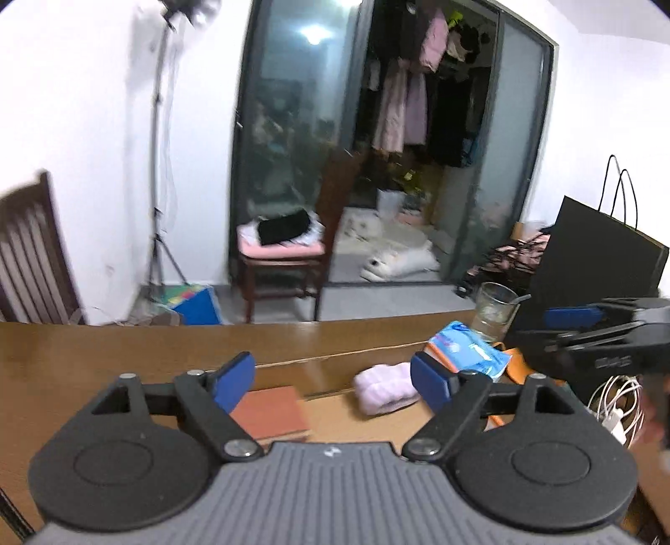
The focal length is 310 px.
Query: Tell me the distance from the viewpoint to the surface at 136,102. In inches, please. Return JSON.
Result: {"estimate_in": 45.7}
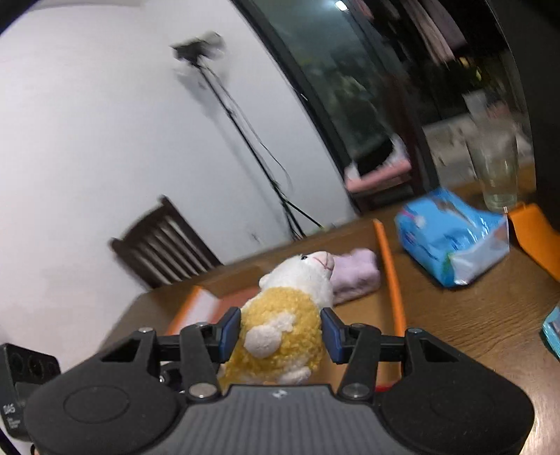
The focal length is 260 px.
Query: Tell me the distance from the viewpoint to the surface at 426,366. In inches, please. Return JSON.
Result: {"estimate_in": 2.4}
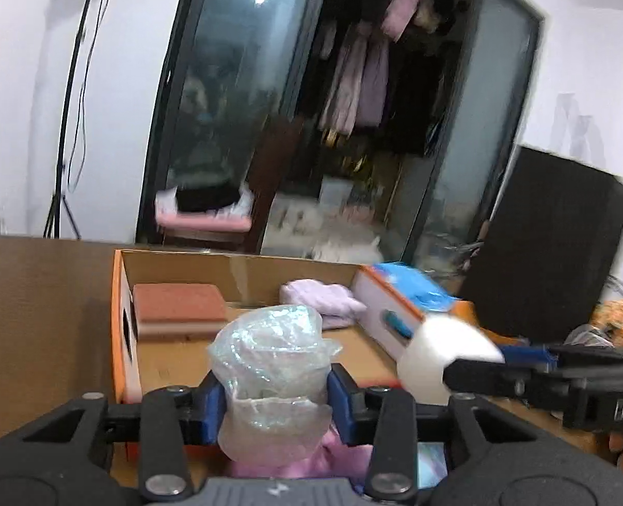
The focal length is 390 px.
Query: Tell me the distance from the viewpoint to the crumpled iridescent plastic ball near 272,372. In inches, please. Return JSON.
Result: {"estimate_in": 4.9}
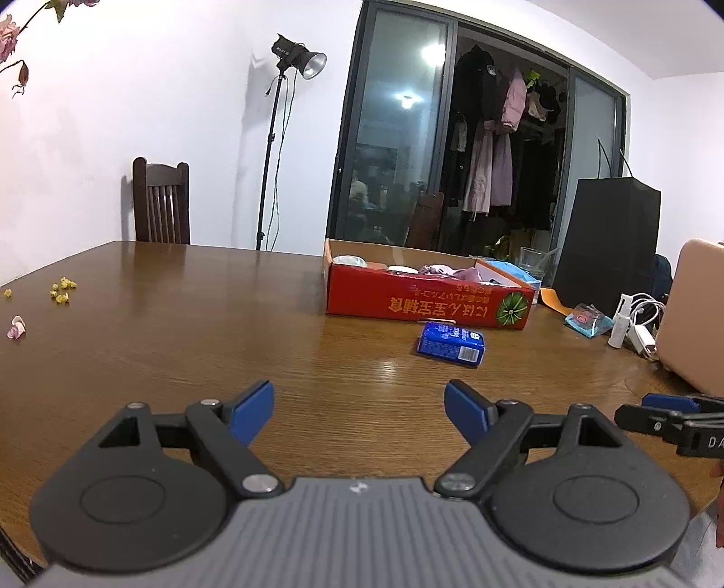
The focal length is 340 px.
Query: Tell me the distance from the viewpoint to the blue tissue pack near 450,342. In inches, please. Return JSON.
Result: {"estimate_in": 14.3}
